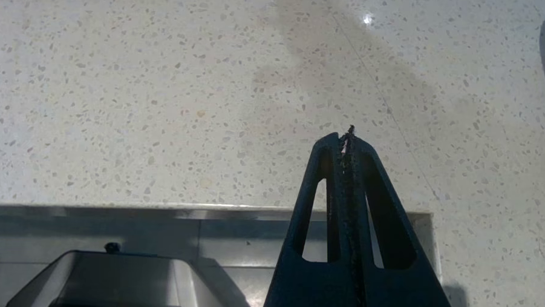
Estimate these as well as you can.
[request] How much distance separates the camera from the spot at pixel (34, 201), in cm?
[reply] 24.0 cm
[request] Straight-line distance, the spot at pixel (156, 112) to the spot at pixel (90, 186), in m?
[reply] 0.059 m
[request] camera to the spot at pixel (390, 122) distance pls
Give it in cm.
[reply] 25.2 cm
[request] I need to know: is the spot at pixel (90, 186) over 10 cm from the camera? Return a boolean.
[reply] true
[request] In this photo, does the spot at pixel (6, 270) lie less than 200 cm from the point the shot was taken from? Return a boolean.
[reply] true
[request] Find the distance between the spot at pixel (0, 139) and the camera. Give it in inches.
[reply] 9.9 in
